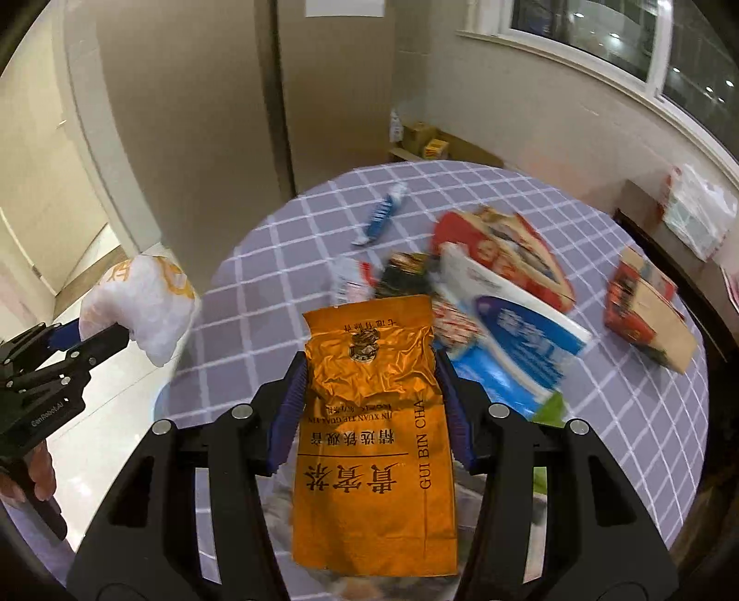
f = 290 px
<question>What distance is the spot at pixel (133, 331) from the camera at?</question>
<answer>12.9 cm</answer>
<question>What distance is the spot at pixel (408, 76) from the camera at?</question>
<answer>115.4 cm</answer>
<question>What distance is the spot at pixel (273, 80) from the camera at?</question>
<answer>60.8 cm</answer>
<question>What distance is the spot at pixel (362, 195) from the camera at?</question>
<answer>29.8 cm</answer>
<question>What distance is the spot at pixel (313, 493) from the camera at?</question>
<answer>7.9 cm</answer>
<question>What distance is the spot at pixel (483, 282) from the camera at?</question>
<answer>16.9 cm</answer>
